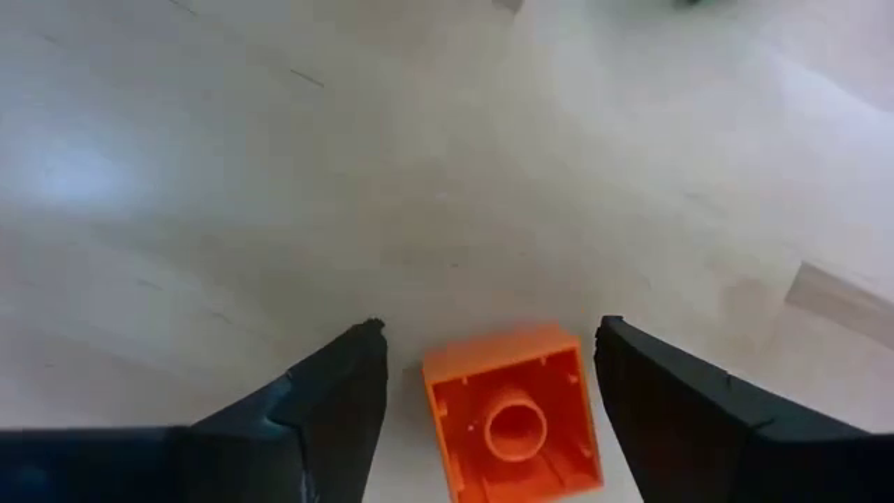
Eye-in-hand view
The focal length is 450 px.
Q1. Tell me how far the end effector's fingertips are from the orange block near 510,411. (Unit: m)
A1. About 0.020 metres.

